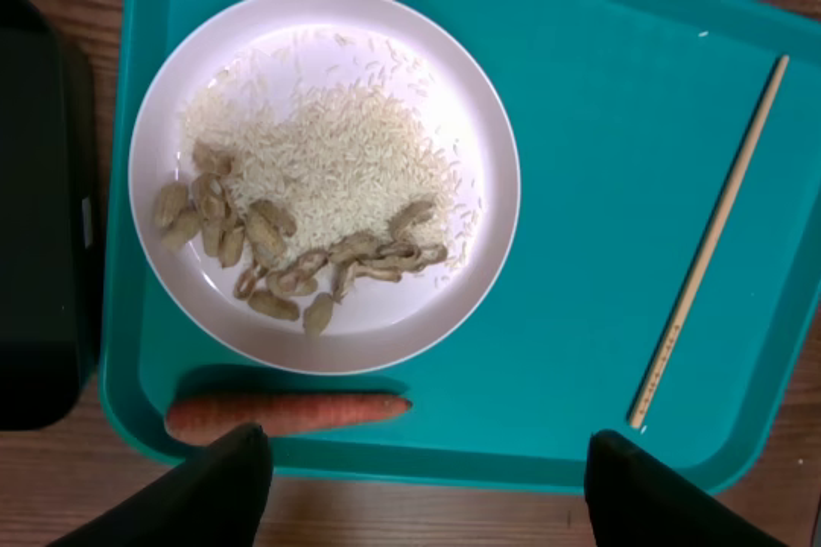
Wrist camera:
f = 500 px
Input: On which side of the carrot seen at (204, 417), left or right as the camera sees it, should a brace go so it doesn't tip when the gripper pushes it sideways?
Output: left
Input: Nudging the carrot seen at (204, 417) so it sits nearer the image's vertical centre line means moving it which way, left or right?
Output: right
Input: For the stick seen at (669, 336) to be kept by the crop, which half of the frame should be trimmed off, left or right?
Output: left
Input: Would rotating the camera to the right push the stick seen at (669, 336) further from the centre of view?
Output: no
